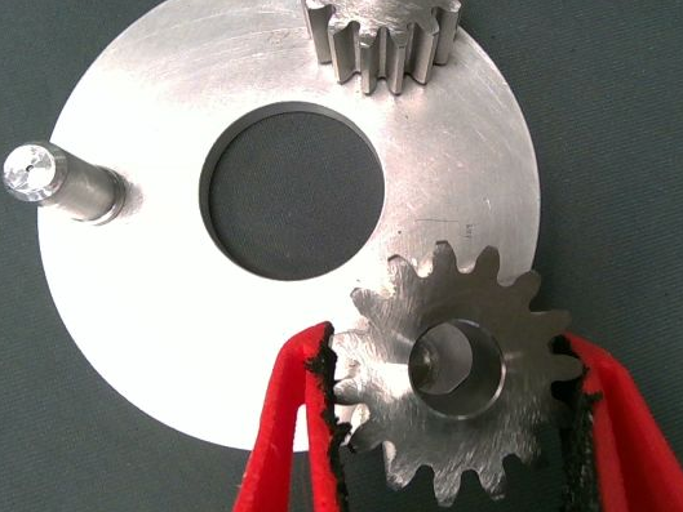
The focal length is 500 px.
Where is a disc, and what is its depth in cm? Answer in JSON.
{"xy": [181, 328], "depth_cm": 12.7}
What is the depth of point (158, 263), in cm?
12.9
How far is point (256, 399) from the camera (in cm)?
12.5
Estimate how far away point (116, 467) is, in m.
0.125
